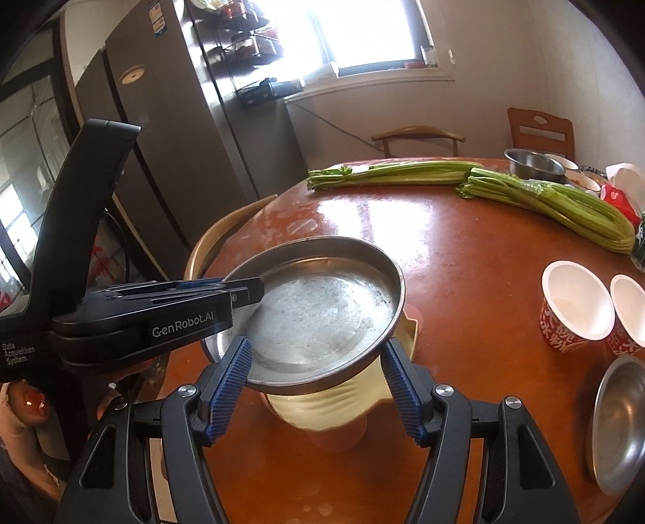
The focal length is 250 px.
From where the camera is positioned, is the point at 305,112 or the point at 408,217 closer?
the point at 408,217

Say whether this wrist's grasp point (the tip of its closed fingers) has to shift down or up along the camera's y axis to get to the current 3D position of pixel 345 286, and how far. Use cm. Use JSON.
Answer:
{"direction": "up", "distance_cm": 2.9}

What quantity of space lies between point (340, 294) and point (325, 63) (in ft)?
4.594

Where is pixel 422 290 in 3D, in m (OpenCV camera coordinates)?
(0.127, 0.018, 0.285)

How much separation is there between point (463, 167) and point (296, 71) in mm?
1157

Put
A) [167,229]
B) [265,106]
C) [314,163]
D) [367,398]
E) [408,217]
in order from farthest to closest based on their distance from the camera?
1. [314,163]
2. [167,229]
3. [265,106]
4. [408,217]
5. [367,398]

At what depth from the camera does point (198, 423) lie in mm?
63

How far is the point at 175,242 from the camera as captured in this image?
116.7cm

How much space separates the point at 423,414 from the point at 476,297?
242 millimetres

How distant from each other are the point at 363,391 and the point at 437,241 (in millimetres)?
261

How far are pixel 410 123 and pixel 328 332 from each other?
134.2cm

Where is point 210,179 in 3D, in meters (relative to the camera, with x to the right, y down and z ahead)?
(-0.414, -0.371, 0.841)

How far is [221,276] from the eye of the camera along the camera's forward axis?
16.37 inches

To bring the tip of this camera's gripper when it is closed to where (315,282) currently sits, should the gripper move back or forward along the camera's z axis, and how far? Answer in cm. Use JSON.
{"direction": "forward", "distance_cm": 5.9}

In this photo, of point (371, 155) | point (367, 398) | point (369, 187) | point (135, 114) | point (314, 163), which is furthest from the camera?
point (314, 163)

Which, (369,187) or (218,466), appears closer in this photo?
(218,466)

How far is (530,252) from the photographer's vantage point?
27.0 centimetres

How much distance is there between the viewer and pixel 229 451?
19.0 centimetres

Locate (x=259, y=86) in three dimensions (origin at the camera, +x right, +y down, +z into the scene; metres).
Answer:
(-0.227, -0.725, 0.732)

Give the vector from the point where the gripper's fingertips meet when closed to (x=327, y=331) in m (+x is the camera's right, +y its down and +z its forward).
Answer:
(0.005, -0.003, 0.020)

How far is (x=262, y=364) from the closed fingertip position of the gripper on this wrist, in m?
0.038

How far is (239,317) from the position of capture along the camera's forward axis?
169mm

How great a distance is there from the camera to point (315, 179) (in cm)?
56.9

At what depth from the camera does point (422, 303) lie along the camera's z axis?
271 mm

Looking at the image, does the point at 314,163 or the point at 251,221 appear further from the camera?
the point at 314,163

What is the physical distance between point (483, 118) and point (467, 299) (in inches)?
51.33

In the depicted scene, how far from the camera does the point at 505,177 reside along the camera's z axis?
0.350 m
